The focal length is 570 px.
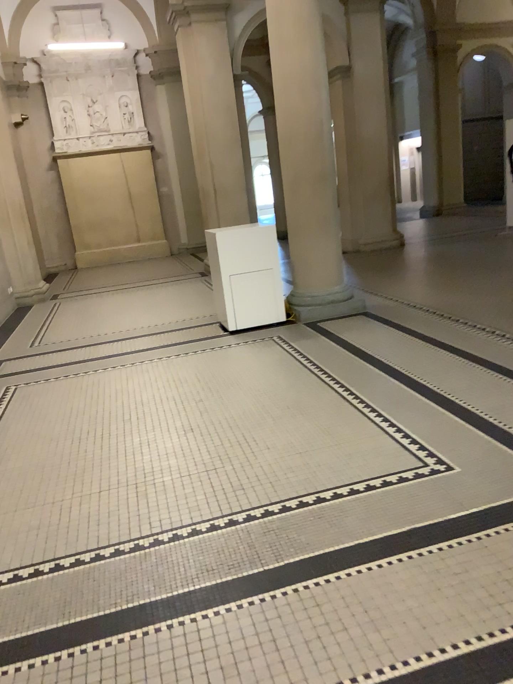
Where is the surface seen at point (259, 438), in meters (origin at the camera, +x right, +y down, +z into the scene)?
(0.01, 0.55, 3.20)

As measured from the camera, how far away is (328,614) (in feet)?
6.00

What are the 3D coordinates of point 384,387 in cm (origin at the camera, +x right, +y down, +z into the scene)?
(83, 31, 370)

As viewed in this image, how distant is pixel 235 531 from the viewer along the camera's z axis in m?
2.35

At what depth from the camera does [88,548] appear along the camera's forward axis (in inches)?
93.3

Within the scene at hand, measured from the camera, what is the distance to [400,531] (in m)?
2.20

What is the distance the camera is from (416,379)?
3.76m

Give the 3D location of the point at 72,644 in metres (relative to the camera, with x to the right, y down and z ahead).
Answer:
(-0.60, 0.99, 1.85)

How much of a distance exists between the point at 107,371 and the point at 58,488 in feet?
6.91

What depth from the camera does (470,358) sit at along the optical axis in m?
4.03

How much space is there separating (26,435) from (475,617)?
2903 millimetres

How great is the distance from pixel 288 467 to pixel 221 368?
1.83m

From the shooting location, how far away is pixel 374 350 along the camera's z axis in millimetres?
4488

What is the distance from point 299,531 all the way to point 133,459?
3.92 feet

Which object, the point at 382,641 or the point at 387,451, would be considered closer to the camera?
the point at 382,641

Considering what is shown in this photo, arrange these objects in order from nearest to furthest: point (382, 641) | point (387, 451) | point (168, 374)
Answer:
point (382, 641) → point (387, 451) → point (168, 374)

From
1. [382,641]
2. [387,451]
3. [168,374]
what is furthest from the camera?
[168,374]

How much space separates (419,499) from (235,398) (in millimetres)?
1722

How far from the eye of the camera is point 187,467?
9.72ft

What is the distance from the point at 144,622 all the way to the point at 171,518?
2.03ft

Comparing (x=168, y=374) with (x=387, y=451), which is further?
(x=168, y=374)

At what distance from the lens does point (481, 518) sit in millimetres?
2215
